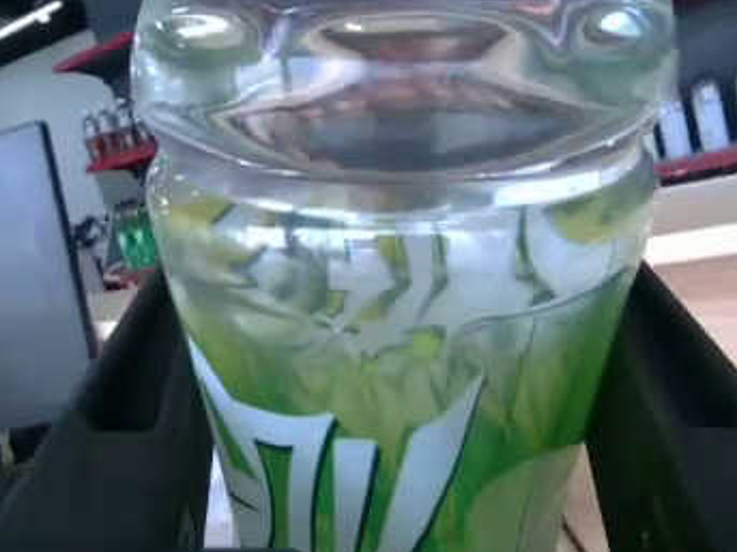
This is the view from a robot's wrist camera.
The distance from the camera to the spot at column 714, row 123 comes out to 5.4 feet.
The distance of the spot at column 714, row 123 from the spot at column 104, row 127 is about 5.5 feet.
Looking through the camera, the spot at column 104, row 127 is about 6.9 feet away.
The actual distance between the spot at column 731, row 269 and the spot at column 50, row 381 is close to 2.0 feet.
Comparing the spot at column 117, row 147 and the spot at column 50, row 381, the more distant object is the spot at column 117, row 147.
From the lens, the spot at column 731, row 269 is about 1.7 feet away.
